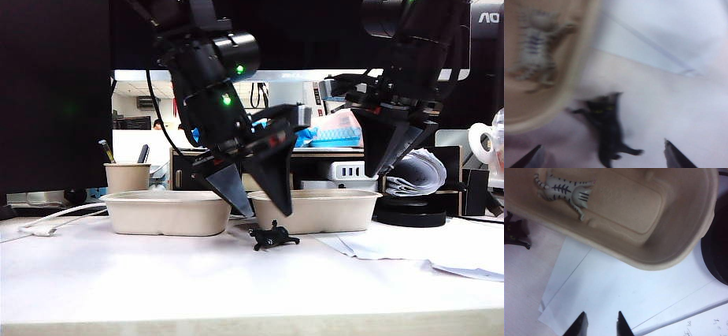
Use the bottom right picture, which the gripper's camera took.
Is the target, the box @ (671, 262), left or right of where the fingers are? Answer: Looks like right.
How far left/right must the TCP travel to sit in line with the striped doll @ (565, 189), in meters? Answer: Just about 0.046 meters left.
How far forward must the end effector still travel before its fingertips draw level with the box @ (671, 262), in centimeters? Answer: Still 4.7 centimeters.
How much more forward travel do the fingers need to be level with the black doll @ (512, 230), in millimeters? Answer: Something like 92 millimeters.
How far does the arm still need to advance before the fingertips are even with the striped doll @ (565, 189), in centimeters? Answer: Approximately 10.6 centimeters.
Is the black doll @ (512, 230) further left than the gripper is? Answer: Yes.
